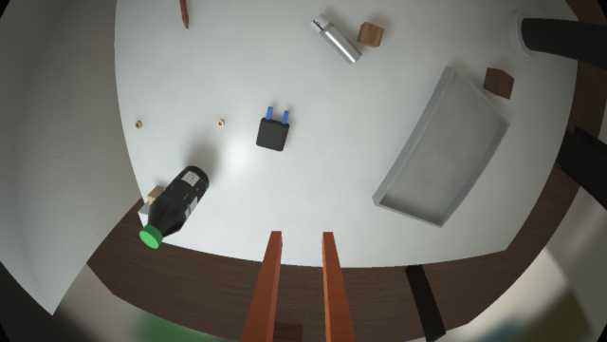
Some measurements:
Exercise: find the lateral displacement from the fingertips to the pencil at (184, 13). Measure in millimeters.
Probably 163 millimeters left.

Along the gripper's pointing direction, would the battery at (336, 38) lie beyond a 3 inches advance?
Yep

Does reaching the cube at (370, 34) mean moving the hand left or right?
That's right.

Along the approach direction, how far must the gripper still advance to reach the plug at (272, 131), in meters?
0.179 meters along the approach axis.

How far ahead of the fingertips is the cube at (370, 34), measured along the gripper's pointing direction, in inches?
I'd say 6.6 inches.

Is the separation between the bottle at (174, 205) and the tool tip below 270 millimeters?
Yep

